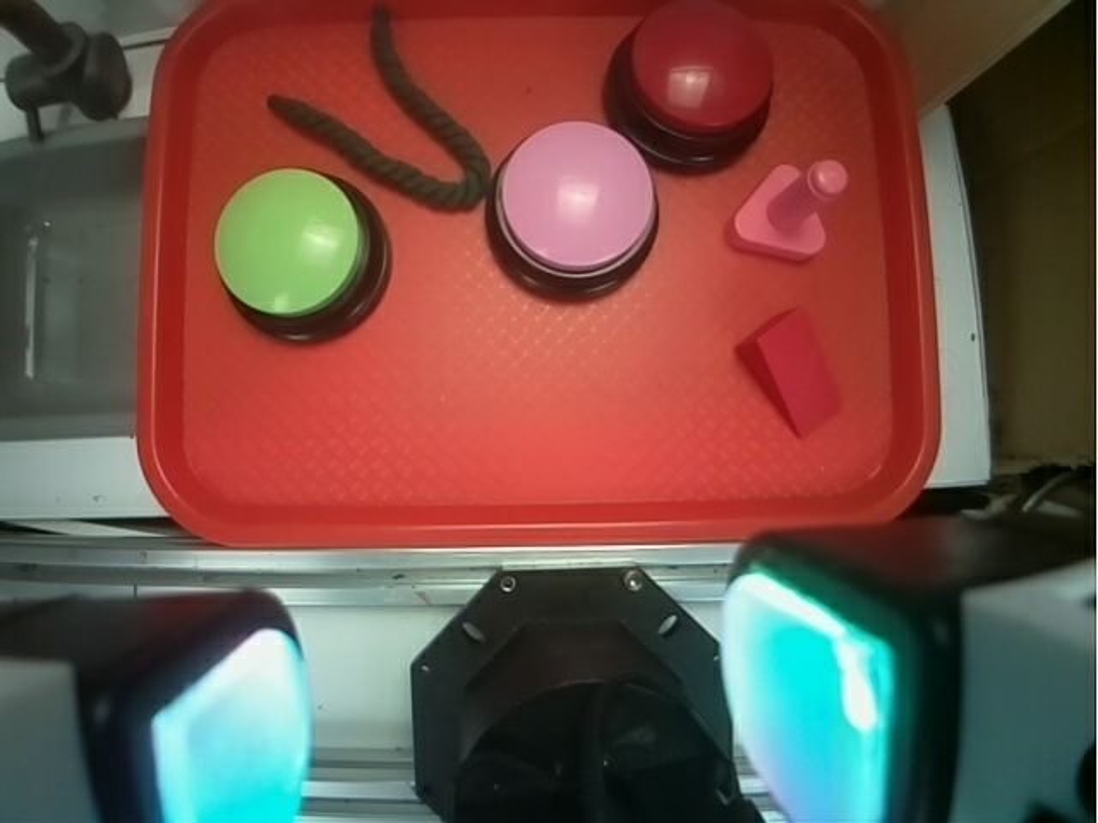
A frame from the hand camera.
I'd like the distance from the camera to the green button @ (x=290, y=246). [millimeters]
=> 252 mm, roughly.
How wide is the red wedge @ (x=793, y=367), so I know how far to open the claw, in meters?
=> 0.036 m or so.
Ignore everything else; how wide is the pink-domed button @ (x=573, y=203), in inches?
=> Roughly 2.9 in.
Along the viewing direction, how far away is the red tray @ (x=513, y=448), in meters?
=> It's 0.284 m away.
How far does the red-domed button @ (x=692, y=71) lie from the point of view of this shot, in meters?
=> It's about 0.258 m away.
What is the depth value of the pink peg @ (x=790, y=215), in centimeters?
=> Its depth is about 26.6 cm.
